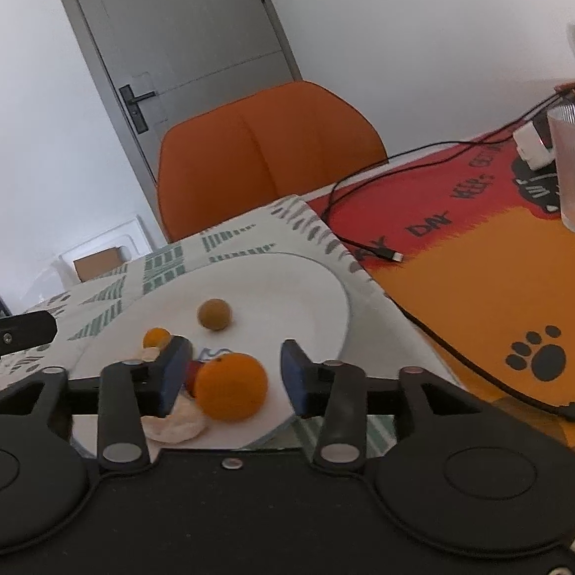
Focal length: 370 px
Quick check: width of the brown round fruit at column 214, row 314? 2.7cm
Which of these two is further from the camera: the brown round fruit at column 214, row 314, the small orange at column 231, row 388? the brown round fruit
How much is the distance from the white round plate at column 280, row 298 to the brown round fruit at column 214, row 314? 5.3cm
